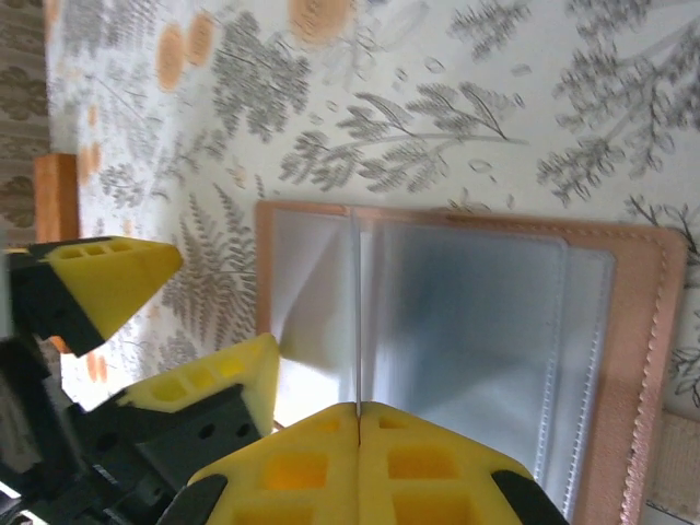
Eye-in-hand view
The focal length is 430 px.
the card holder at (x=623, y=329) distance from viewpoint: 4.0 inches.
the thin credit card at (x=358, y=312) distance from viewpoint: 6.4 inches.
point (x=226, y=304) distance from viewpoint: 9.3 inches.
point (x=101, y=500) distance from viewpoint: 5.6 inches.
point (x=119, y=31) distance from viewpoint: 13.1 inches.
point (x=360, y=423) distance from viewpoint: 3.1 inches.
